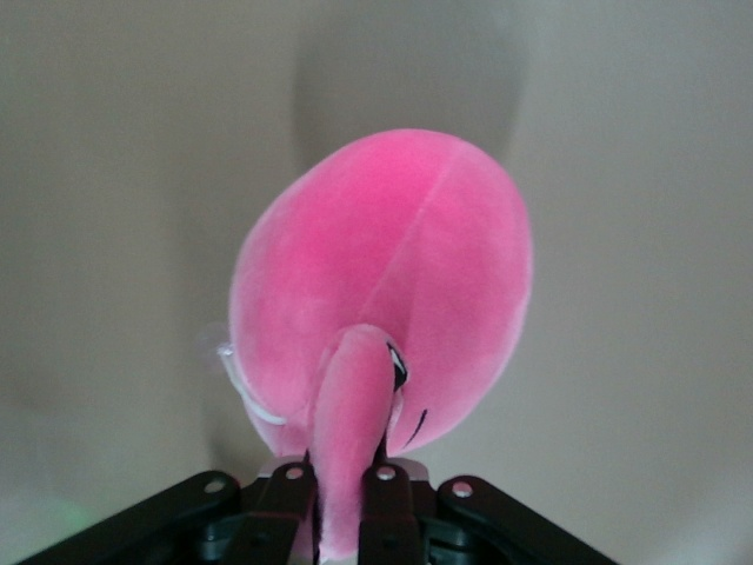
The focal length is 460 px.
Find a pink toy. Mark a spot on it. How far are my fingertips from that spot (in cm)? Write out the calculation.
Where the fingertips would meet: pixel (351, 460), depth ≈ 16.4 cm
Pink toy: pixel (380, 291), depth ≈ 17.2 cm
Ahead = object depth - fingertip depth = 17.2 - 16.4 = 0.8 cm
Right of the fingertips ≈ 1.1 cm
Down from the fingertips ≈ -6.1 cm
Distance = √(ahead² + right² + down²) = √(0.8² + 1.1² + (-6.1)²) = 6.2 cm
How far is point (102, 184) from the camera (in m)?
0.393
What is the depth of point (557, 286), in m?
0.359
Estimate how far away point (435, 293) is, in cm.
18.0
